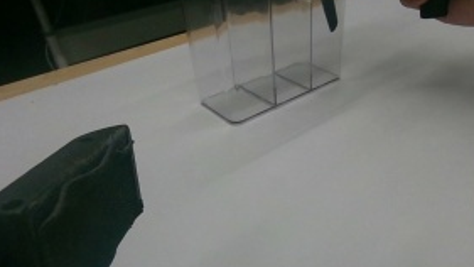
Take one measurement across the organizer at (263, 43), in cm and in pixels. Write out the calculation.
True span: about 13.2 cm
Edges: (191, 54), (341, 25)
Span in pixels = sqrt((341 - 191)^2 + (54 - 25)^2) = 153 px
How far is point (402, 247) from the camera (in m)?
0.193
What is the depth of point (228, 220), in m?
0.213
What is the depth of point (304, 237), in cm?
20.1
